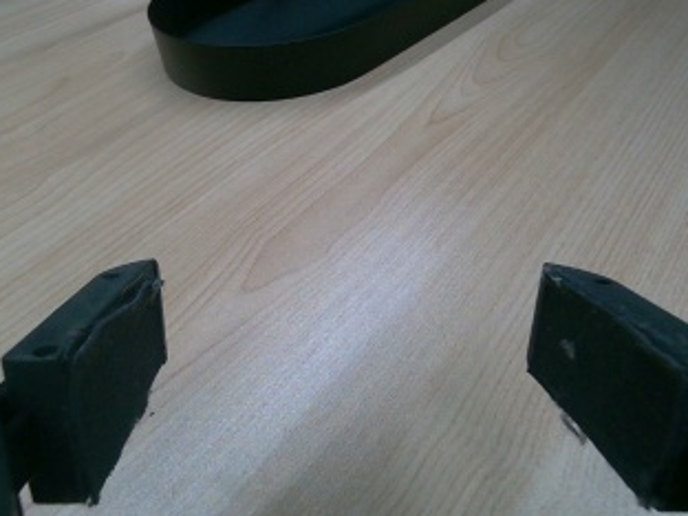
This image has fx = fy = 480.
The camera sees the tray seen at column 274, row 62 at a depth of 24.5 centimeters.
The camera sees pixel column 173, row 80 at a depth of 28.0 centimeters.
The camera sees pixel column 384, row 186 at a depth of 20.7 centimeters.
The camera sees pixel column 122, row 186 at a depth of 21.5 centimeters.
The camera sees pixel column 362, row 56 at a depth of 26.6 centimeters.
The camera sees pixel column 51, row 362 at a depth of 6.0 centimeters.
